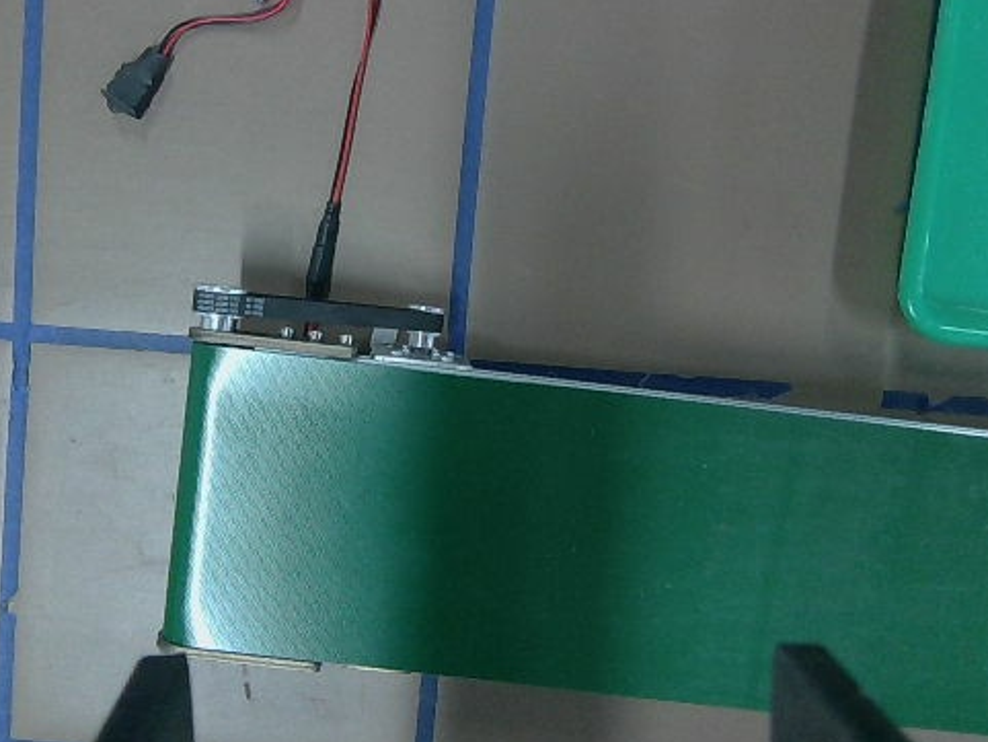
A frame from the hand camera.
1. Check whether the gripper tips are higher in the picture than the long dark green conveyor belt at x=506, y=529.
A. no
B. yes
A. no
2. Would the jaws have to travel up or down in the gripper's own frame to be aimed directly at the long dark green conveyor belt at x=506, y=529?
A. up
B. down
B. down
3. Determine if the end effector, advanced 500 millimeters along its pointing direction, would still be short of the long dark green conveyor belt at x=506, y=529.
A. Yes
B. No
B. No
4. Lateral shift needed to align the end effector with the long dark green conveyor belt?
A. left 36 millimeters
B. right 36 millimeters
B. right 36 millimeters
